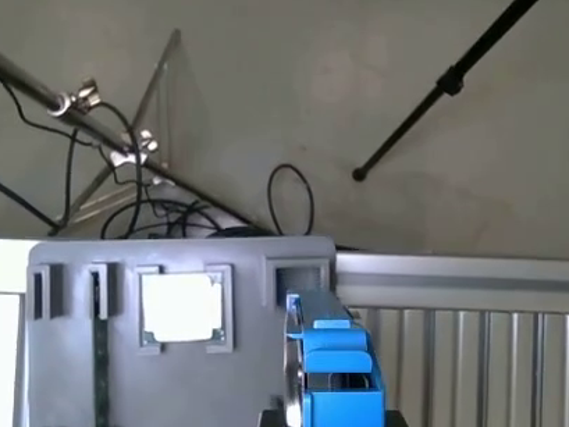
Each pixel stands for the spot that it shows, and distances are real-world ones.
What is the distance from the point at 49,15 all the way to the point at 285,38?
21.30 inches

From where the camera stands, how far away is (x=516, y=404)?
38.4 cm

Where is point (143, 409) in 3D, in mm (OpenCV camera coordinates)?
(-94, 131, 364)

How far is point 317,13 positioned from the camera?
1281mm

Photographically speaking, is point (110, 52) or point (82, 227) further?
point (110, 52)

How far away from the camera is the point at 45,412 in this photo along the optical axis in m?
0.36

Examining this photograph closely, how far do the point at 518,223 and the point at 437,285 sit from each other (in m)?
0.98

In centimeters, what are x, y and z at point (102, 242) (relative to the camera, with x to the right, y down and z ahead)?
(-12.3, 2.0, 37.1)

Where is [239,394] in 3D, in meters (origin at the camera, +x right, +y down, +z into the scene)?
(-0.030, 0.122, 0.367)

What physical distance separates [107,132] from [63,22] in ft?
2.21

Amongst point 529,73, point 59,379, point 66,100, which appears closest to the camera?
point 59,379

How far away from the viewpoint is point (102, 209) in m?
1.13

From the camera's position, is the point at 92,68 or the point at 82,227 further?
the point at 92,68

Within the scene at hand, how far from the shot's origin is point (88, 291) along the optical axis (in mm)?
354

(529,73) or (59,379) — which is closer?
(59,379)

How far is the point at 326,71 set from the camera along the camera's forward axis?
49.99 inches

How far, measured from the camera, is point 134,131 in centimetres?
87.7

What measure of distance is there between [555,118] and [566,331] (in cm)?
104.5

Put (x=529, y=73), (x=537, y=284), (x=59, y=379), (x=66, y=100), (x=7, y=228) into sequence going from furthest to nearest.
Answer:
(x=529, y=73)
(x=7, y=228)
(x=66, y=100)
(x=537, y=284)
(x=59, y=379)

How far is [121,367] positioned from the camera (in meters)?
0.36

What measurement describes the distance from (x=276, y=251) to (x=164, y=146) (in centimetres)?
91.5

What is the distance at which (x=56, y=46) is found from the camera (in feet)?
4.09

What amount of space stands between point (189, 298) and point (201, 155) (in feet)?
2.97
